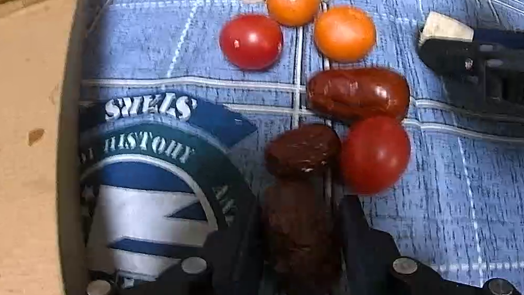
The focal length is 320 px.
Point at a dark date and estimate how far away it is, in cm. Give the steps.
Location: (374, 91)
Edge pixels: (307, 95), (409, 93)
Size in the image = √((409 − 307)² + (95 − 93)²) = 102 px
Real size ≈ 4.6 cm
Depth = focal length × real size ÷ size in the image = 320 × 4.6 ÷ 102 = 14.4 cm
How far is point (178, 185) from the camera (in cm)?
12.9
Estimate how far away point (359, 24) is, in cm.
16.1
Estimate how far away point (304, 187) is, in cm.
11.7
